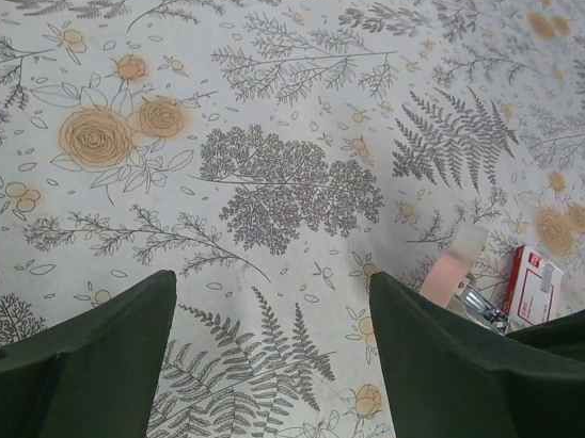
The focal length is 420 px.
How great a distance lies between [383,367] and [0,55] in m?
0.261

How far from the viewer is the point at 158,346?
0.128 meters

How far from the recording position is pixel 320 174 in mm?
288

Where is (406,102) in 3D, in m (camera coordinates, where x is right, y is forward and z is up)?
(0.094, 0.348, 0.096)

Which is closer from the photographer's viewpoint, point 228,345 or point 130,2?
point 228,345

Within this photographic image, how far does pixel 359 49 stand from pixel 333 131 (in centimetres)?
9.2

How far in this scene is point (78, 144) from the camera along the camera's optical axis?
0.231 meters

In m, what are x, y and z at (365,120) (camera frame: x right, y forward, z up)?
(0.056, 0.322, 0.075)

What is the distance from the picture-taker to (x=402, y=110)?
0.343 metres

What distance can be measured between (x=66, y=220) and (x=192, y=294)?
0.077 metres

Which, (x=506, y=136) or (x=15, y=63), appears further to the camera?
(x=506, y=136)

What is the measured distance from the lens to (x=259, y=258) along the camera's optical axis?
249mm

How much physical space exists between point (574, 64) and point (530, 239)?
26.6 centimetres

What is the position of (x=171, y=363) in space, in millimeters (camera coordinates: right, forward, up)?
(-62, 209, -74)

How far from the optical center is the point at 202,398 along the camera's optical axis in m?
0.209

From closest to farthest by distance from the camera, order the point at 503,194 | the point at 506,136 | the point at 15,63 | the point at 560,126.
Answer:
the point at 15,63, the point at 503,194, the point at 506,136, the point at 560,126

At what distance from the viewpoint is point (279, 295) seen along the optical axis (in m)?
0.245

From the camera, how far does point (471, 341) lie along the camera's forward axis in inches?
3.38

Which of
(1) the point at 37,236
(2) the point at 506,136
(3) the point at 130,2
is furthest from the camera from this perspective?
(2) the point at 506,136

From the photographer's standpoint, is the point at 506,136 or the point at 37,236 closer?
the point at 37,236

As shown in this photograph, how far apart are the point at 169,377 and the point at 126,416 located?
0.364 ft

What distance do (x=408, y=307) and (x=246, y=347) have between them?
0.138 metres

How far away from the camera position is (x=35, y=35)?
0.245m
